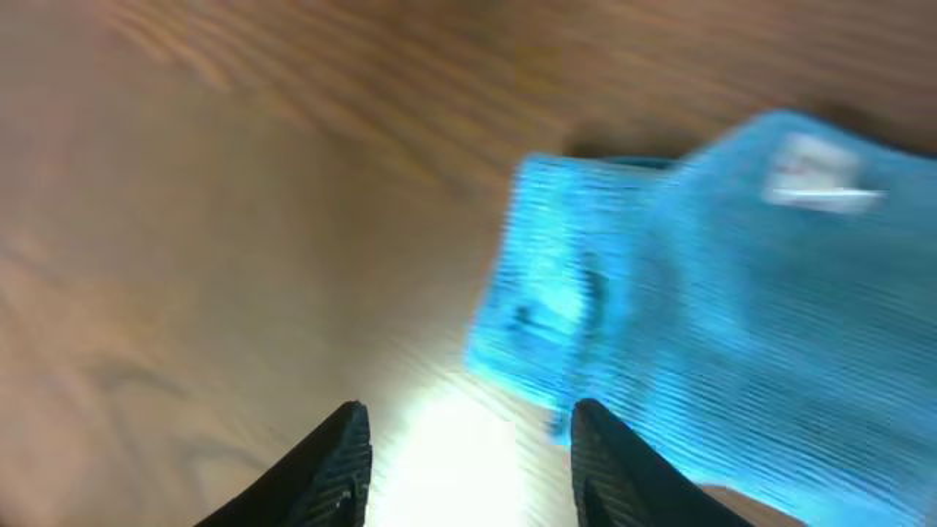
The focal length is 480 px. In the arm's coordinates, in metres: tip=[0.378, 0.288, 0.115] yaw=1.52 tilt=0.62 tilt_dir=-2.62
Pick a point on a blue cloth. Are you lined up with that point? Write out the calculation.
Blue cloth: at (721, 309)
Going straight down, the gripper lands at: (557, 367)
Error right in the picture ≈ 0.057 m
Error up in the picture ≈ 0.024 m
Picture right, in the arm's axes = (cos(yaw), sin(yaw)) = (cos(1.52), sin(1.52)) = (0.051, 0.999)
Picture up, in the arm's axes = (-sin(yaw), cos(yaw)) = (-0.999, 0.051)
Move = error right * picture right + error up * picture up = 0.057 * (0.051, 0.999) + 0.024 * (-0.999, 0.051) = (-0.021, 0.058) m
Target = tip + move = (0.378, 0.288) + (-0.021, 0.058) = (0.357, 0.346) m
Length of the move = sqrt((-0.021)^2 + 0.058^2) = 0.062 m
Lined up (within 0.02 m)? 0.062 >= 0.02, so no
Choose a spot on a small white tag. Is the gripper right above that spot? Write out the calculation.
Small white tag: at (811, 180)
Going straight down, the gripper lands at: (557, 367)
Error right in the picture ≈ 0.082 m
Error up in the picture ≈ 0.062 m
Picture right, in the arm's axes = (cos(yaw), sin(yaw)) = (cos(1.52), sin(1.52)) = (0.051, 0.999)
Picture up, in the arm's axes = (-sin(yaw), cos(yaw)) = (-0.999, 0.051)
Move = error right * picture right + error up * picture up = 0.082 * (0.051, 0.999) + 0.062 * (-0.999, 0.051) = (-0.058, 0.085) m
Target = tip + move = (0.378, 0.288) + (-0.058, 0.085) = (0.320, 0.373) m
Length of the move = sqrt((-0.058)^2 + 0.085^2) = 0.103 m
Lined up (within 0.02 m)? 0.103 >= 0.02, so no
